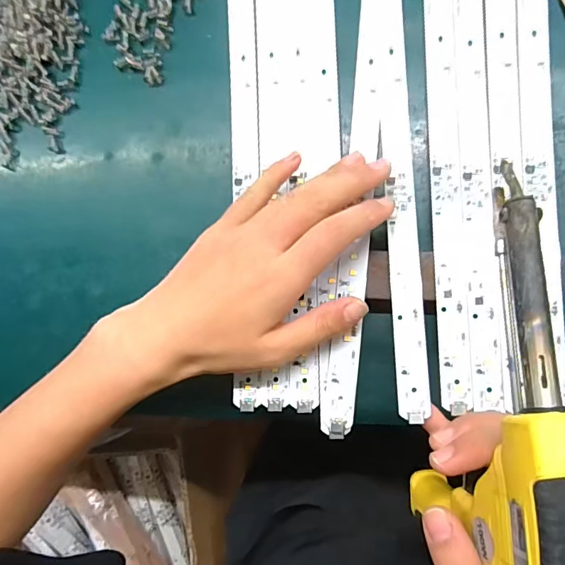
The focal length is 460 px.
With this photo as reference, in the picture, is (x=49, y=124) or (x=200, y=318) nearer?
(x=200, y=318)

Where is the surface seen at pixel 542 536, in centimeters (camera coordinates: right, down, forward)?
(9.1, 8.9, 14.3)

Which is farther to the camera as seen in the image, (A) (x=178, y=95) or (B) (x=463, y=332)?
(A) (x=178, y=95)

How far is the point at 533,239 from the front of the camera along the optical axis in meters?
0.18

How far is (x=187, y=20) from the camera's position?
347mm

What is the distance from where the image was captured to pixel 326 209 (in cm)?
25.4

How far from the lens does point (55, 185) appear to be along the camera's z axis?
361 mm

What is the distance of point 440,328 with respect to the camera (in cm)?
26.0

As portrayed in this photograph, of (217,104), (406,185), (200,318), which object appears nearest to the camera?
(200,318)

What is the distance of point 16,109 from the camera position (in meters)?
0.37

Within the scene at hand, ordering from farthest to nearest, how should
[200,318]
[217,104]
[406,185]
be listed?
[217,104]
[406,185]
[200,318]

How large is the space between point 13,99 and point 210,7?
0.15m

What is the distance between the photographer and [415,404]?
24.5 cm

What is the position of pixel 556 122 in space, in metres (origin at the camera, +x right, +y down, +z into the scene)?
(0.169, -0.095, 0.283)

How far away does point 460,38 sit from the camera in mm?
299

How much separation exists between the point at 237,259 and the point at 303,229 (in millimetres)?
38

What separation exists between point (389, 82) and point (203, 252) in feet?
0.52

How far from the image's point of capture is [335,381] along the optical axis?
26.2cm

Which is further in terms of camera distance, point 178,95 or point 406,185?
point 178,95

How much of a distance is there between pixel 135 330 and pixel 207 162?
13.3 cm

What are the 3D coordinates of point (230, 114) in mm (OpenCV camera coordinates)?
(-31, -106, 326)

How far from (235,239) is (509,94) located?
188 millimetres
